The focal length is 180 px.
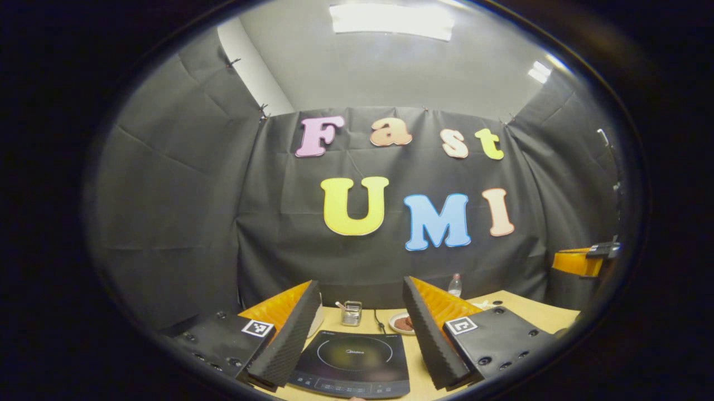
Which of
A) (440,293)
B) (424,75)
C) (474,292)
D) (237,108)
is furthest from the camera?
(424,75)

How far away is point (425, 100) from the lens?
6.530ft

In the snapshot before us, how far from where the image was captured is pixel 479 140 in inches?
39.33

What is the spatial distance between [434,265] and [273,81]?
2859 millimetres

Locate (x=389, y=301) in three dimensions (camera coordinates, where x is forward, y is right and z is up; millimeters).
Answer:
(776, 166, -568)

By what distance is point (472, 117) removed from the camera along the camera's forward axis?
1.103m

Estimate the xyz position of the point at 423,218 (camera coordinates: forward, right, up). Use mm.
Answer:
(857, 337, -87)

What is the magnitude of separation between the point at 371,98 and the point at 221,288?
285.2 cm

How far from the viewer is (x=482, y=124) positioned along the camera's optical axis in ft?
3.492

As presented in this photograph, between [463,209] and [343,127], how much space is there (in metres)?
0.958

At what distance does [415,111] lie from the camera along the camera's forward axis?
1.149 meters

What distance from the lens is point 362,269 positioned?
0.816 m

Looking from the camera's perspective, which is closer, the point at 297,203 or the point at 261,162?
the point at 297,203

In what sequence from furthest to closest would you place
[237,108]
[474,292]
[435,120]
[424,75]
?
[424,75]
[435,120]
[237,108]
[474,292]

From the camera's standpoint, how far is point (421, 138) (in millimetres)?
1033

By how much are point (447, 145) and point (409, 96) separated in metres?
1.612

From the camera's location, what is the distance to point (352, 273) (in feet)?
2.673

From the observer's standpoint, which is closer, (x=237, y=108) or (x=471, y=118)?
(x=237, y=108)

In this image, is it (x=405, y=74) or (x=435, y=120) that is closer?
(x=435, y=120)

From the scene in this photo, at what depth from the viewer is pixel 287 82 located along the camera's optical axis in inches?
71.86

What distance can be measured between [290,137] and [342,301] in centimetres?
118.8

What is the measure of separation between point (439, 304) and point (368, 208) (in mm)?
808

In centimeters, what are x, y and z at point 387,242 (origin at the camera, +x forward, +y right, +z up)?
(83.8, 14.9, -21.6)
